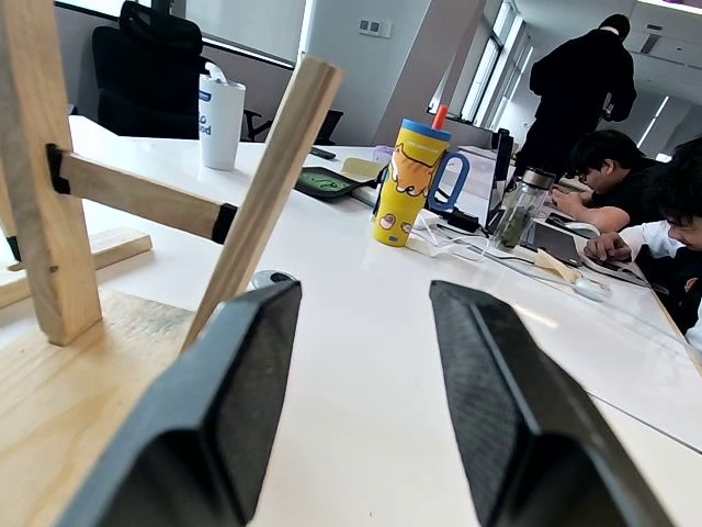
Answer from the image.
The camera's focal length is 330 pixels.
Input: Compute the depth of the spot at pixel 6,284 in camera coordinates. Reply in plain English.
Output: Looking through the camera, the spot at pixel 6,284 is about 9.7 inches away.
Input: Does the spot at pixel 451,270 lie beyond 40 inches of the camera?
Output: Nope.
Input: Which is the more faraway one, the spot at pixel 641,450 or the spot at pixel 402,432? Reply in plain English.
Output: Between the spot at pixel 641,450 and the spot at pixel 402,432, the greater distance from the camera belongs to the spot at pixel 641,450.
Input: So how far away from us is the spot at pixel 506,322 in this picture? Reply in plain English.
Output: The depth of the spot at pixel 506,322 is 2.8 inches.
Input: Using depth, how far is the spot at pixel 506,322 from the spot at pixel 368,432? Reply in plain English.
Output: Measured in 3D, the distance from the spot at pixel 506,322 to the spot at pixel 368,432 is 8.2 inches.
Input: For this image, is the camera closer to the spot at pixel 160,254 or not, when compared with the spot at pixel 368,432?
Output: Nope.
